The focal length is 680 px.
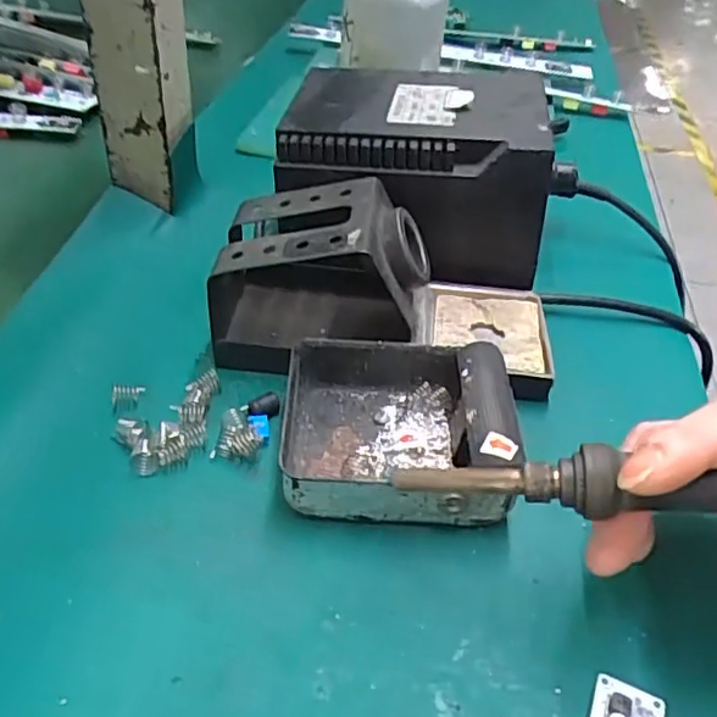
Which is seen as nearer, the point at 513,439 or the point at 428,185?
the point at 513,439

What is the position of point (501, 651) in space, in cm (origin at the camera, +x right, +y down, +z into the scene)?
(4.9, 10.0, 23.3)

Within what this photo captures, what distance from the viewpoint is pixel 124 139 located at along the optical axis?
15.30 inches

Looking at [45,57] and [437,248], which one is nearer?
[437,248]

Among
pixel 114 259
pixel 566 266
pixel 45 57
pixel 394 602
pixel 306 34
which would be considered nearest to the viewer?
pixel 394 602

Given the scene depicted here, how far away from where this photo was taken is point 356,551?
0.847 feet

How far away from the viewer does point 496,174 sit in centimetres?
33.4

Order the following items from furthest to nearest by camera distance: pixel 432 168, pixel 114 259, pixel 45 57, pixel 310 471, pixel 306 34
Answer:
pixel 306 34, pixel 45 57, pixel 114 259, pixel 432 168, pixel 310 471

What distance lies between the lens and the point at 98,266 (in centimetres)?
36.8

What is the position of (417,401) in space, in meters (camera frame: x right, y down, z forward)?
(0.027, 0.020, 0.309)

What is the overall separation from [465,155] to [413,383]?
116 mm

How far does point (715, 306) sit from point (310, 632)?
1.638 meters

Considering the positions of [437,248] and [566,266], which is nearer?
[437,248]

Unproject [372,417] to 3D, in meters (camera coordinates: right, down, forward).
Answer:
(0.006, 0.027, 0.308)

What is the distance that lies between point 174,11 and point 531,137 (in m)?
0.194

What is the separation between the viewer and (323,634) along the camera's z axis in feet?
0.760

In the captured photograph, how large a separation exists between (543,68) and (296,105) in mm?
385

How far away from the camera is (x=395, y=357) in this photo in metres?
0.308

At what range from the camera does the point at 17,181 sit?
467mm

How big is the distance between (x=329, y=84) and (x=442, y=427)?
0.686 feet

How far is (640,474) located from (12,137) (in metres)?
0.476

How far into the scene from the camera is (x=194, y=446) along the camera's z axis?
11.32 inches

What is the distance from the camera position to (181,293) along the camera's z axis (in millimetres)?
375
